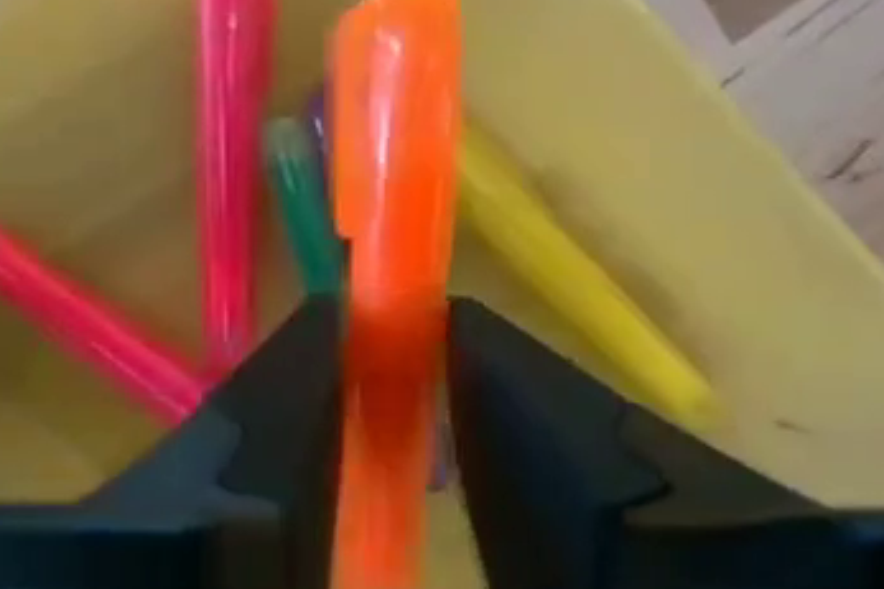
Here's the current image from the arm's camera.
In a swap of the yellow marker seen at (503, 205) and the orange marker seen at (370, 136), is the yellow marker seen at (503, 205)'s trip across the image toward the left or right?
left
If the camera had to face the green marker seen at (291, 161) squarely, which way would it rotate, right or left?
left
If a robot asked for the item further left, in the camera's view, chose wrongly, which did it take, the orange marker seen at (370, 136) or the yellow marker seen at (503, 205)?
the yellow marker
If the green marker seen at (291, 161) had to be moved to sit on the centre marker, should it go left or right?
right
